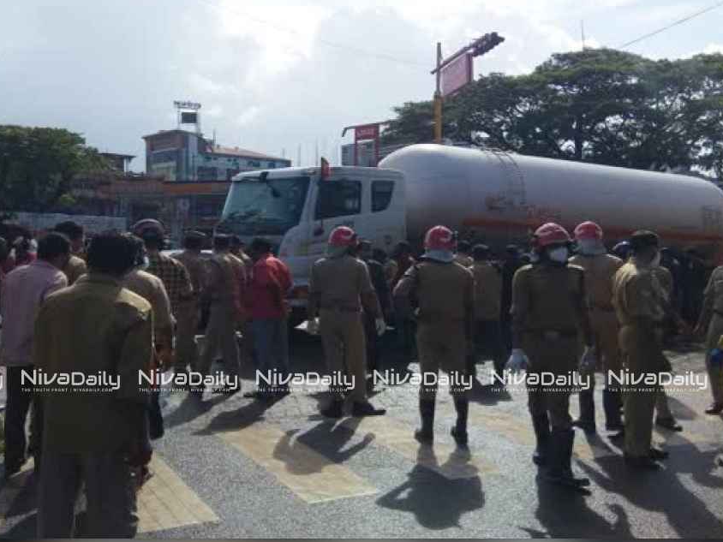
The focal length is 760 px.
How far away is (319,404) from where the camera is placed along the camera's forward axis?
294 inches

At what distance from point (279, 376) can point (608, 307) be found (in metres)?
3.32

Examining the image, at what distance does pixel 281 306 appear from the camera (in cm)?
774

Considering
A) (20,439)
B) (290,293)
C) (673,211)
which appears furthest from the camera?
(673,211)

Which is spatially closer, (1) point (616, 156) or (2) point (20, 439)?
(2) point (20, 439)

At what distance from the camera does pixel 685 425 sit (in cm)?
696

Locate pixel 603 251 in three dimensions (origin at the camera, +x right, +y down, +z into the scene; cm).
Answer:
(219, -18, 682)

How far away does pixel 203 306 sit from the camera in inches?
318

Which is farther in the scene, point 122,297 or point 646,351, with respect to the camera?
point 646,351

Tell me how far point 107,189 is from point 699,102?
9931mm

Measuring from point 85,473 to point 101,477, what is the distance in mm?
99

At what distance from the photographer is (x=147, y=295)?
5.09m

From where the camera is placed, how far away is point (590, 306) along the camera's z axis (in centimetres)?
672

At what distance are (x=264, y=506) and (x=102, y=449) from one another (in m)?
1.47

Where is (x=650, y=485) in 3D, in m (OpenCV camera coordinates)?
(2.00, 1.47, 5.27)

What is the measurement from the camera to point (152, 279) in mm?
5128

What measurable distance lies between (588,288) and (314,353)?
177 inches

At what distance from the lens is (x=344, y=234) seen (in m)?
7.03

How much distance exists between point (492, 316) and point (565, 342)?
359 centimetres

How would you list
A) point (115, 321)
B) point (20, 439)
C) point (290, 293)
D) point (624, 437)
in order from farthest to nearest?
point (290, 293)
point (624, 437)
point (20, 439)
point (115, 321)

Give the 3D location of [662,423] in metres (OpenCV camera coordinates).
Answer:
(2.71, 1.37, 6.85)

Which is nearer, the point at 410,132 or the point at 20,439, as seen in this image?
the point at 20,439

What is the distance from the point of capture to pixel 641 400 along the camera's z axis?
18.2 ft
